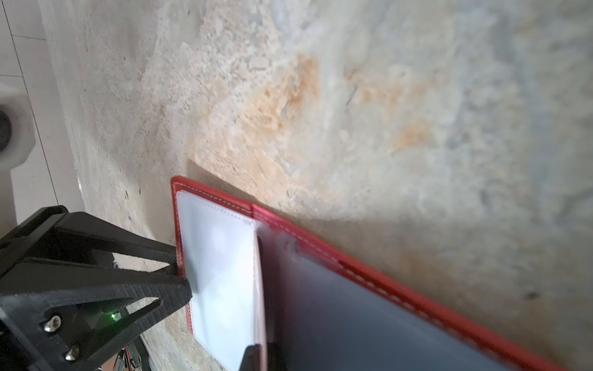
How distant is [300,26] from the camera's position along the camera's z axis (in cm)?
7.7

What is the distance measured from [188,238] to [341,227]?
0.100 m

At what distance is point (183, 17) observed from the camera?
115 mm

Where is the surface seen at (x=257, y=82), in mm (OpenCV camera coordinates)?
(-14, -32, 91)

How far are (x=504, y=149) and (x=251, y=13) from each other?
0.078 m

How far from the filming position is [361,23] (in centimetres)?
6.6

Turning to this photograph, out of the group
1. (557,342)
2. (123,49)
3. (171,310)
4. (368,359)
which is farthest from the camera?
(123,49)

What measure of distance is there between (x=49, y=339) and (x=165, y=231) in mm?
88

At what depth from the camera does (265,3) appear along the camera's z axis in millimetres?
83

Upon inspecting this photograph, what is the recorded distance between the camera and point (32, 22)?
0.428 m

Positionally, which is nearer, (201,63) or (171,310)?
(201,63)

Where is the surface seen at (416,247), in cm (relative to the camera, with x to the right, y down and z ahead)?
(2.8, 1.4, 6.4)

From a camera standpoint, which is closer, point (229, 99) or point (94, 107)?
point (229, 99)

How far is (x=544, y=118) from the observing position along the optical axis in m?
0.049

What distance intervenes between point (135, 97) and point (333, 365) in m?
0.192

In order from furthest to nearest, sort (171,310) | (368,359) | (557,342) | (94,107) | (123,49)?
(94,107)
(123,49)
(171,310)
(368,359)
(557,342)

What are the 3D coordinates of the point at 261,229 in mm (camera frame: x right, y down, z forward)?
(-15, 17, 99)

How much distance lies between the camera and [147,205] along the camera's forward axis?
19.8 centimetres

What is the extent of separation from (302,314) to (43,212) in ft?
0.585

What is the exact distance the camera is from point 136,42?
6.09 inches

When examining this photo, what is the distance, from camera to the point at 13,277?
0.308 feet

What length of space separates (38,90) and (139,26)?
0.517m

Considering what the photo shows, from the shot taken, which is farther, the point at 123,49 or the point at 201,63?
the point at 123,49
